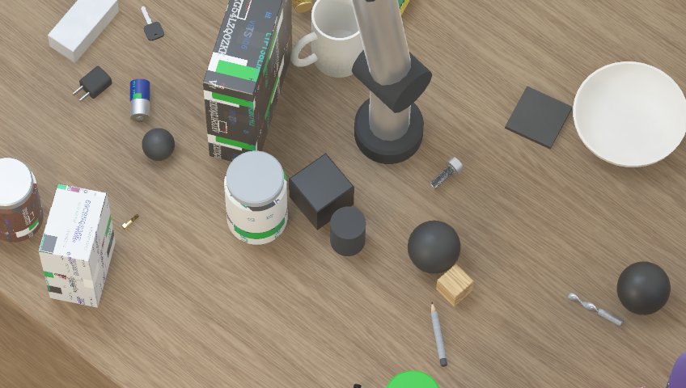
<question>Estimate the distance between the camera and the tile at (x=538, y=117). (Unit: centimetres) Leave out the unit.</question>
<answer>350</answer>
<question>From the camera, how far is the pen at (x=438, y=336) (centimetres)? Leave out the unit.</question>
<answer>338</answer>
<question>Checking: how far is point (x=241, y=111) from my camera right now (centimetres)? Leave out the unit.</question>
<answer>333</answer>
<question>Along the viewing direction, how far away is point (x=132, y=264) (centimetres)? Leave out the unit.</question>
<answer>342</answer>
